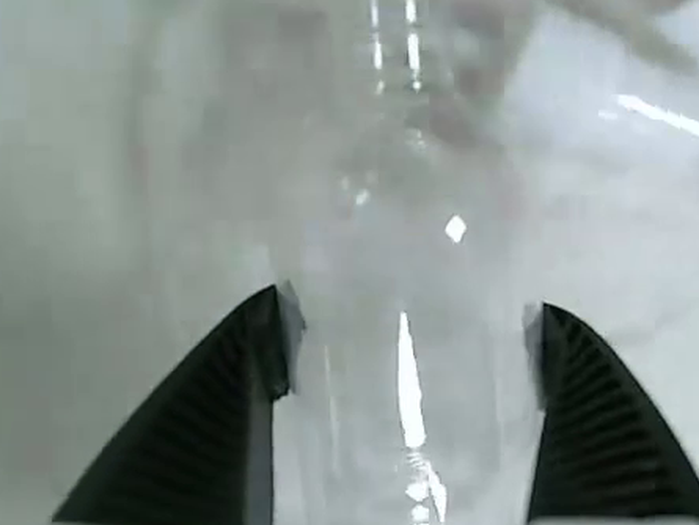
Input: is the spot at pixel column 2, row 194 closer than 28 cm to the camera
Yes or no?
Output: yes
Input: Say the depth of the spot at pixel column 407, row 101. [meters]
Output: 0.144 m
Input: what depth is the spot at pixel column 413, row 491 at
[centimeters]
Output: 16.2 cm
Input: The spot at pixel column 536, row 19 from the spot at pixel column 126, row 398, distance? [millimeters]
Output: 119 mm
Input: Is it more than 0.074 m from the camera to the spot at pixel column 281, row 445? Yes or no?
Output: yes
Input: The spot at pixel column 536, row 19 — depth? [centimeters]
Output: 13.4 cm
